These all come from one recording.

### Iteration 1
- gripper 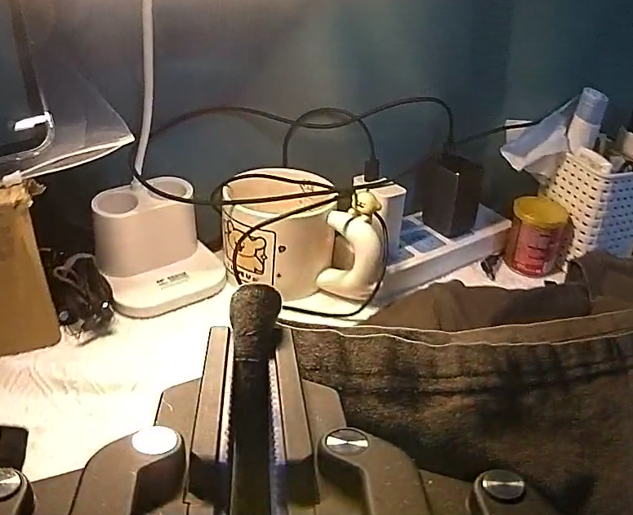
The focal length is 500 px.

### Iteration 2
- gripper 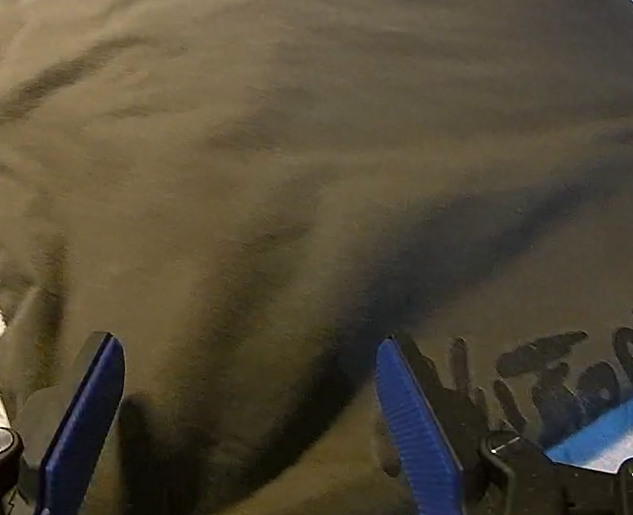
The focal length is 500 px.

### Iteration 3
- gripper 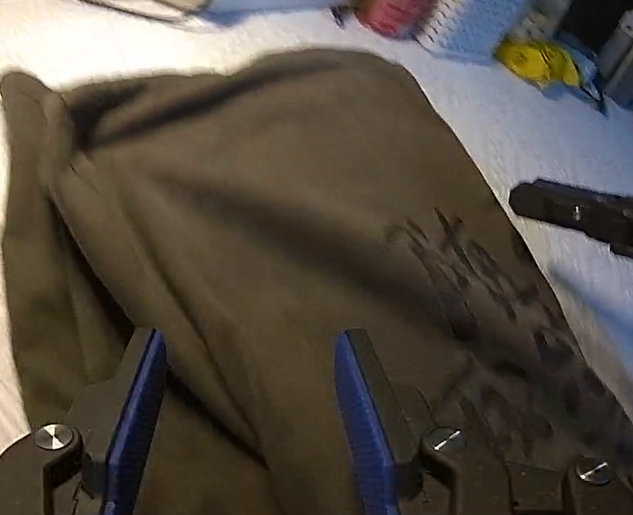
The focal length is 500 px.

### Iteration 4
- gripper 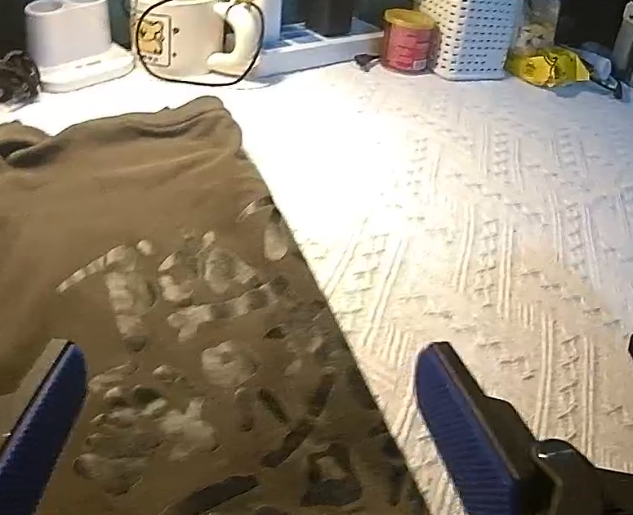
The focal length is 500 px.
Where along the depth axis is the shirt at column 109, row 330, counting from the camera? 21.5 cm.
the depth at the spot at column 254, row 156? 37.6 cm.
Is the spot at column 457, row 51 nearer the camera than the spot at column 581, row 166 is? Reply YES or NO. NO.
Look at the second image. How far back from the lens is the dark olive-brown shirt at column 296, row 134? 19.5 cm.
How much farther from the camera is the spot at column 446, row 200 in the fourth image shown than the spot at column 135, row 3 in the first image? 6.1 cm.
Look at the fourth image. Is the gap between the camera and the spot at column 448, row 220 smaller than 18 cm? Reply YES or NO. NO.
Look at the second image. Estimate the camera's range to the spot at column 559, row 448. 15.6 cm.
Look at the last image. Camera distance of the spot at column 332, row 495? 18.3 cm.
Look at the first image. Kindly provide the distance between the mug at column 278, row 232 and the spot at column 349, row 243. 5.6 cm.
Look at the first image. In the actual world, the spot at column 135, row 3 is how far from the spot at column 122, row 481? 33.5 cm.
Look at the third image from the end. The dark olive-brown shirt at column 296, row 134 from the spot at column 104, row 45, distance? 10.3 cm.
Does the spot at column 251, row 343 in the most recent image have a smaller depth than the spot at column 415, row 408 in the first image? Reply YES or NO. NO.
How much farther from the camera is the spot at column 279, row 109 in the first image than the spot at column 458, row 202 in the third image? 16.1 cm.
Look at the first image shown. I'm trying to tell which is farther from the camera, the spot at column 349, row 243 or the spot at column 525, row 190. The spot at column 525, row 190.
